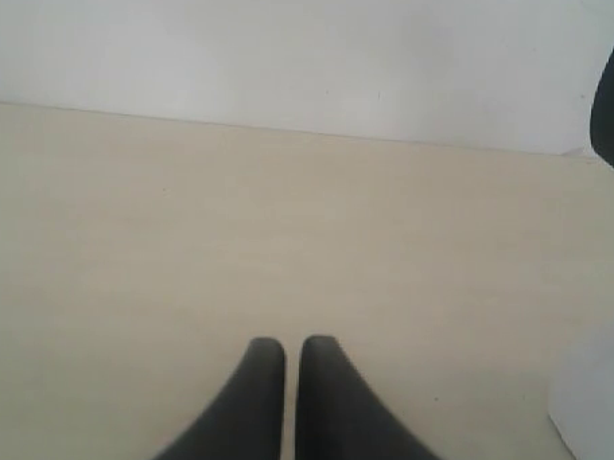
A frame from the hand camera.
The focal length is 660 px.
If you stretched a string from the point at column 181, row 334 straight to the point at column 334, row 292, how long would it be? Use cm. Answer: 11.7 cm
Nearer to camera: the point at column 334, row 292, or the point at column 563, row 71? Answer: The point at column 334, row 292
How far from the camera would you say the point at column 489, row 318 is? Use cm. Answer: 47.5 cm
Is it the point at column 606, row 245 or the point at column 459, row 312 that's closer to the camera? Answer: The point at column 459, row 312
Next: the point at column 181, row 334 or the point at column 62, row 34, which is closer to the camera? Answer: The point at column 181, row 334
